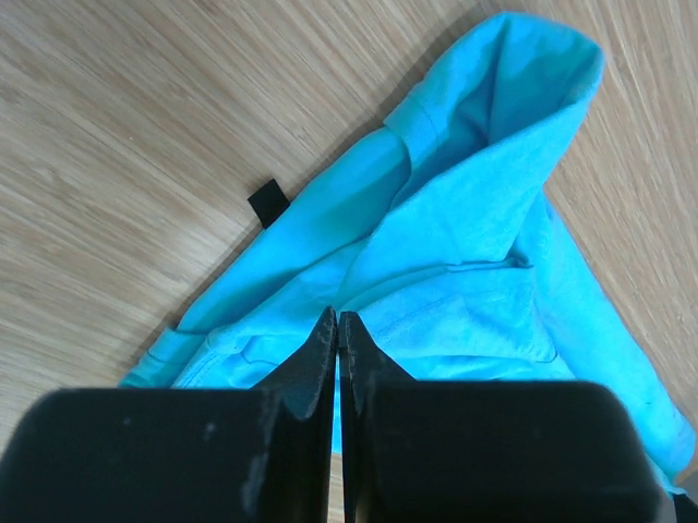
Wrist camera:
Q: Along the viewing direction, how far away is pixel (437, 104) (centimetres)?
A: 19.1 cm, roughly.
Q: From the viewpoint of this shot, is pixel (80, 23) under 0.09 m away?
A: Nope.
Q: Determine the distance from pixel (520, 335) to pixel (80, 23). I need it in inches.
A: Around 10.9 in, point to point.
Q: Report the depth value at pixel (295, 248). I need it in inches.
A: Depth: 8.3 in.
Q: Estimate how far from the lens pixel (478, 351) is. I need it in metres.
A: Roughly 0.265 m from the viewpoint.
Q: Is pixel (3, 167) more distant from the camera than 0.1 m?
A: Yep.
